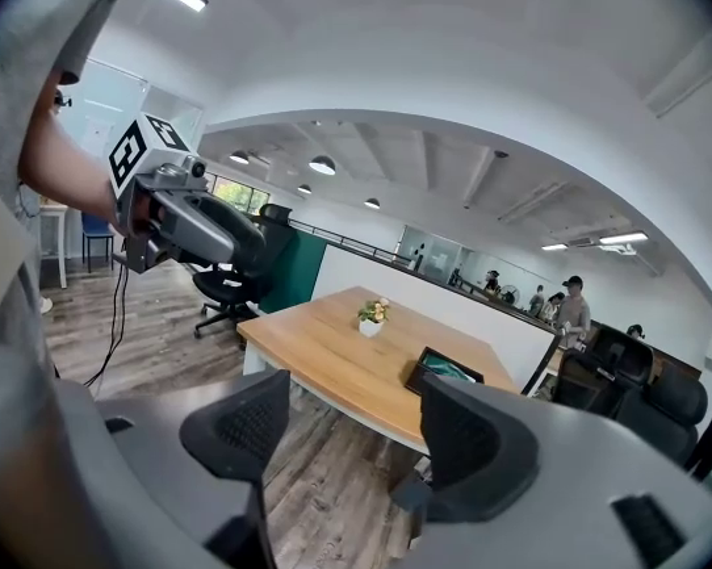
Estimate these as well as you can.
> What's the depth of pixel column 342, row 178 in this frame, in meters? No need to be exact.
6.61 m
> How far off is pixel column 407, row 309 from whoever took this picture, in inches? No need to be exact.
53 in
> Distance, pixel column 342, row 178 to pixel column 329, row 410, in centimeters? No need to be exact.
716 cm
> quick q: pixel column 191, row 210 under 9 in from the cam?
Yes
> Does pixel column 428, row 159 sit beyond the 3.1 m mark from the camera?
Yes
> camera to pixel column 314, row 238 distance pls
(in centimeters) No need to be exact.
161 cm
